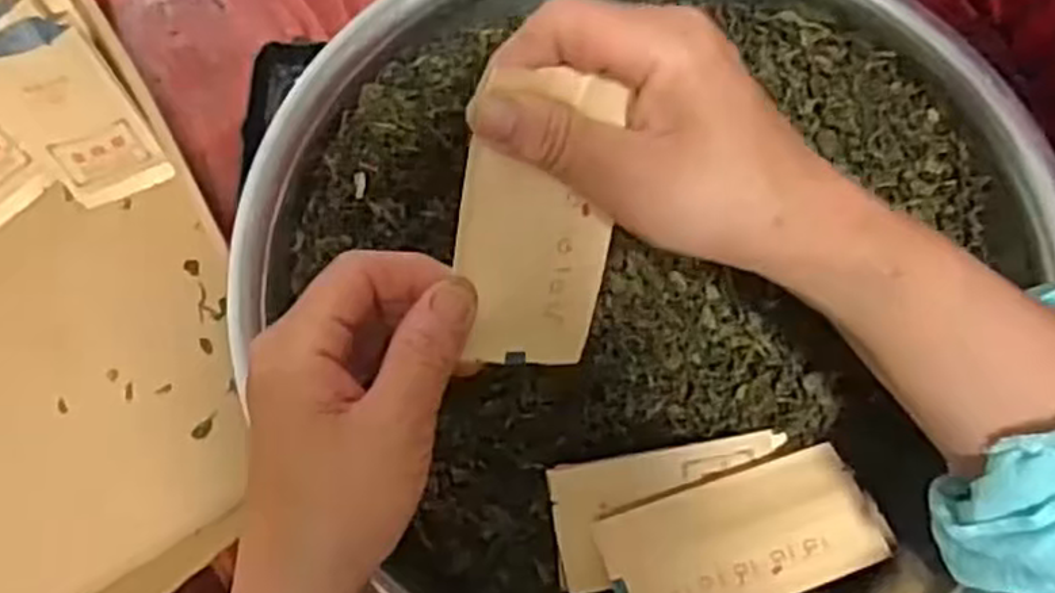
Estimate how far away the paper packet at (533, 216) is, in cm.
32.7
